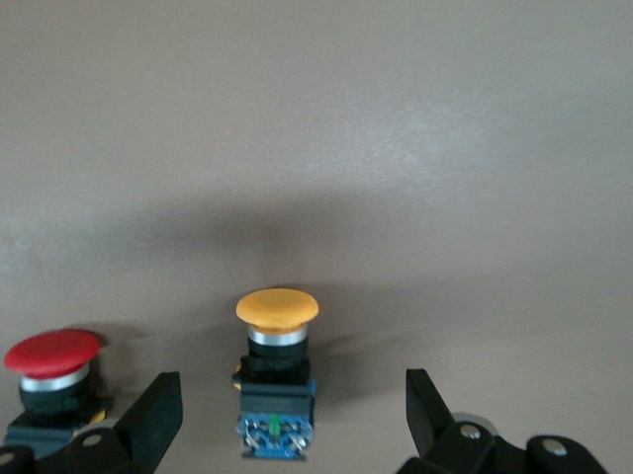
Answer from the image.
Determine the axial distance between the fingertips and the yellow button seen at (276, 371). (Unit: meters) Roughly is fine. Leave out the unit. 0.02
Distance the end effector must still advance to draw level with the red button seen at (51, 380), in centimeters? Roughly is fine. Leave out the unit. 2
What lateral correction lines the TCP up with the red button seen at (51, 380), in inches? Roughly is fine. left 5
